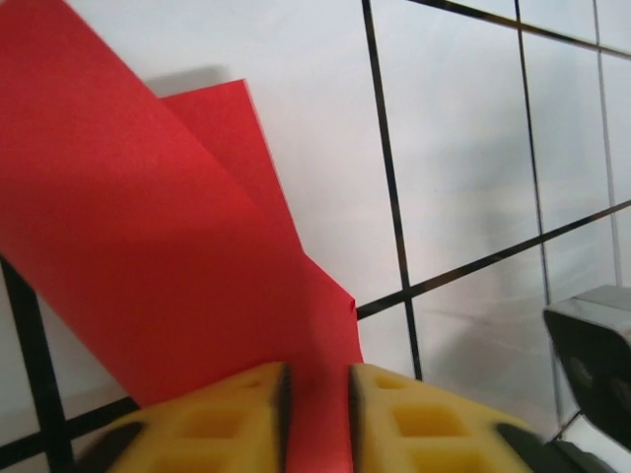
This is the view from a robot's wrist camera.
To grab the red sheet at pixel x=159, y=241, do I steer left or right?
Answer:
Left.
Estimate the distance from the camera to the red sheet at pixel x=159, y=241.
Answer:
3.0 inches.
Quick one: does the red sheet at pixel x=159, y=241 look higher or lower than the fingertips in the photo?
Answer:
Higher.
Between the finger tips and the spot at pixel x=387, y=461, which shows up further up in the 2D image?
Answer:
The finger tips.
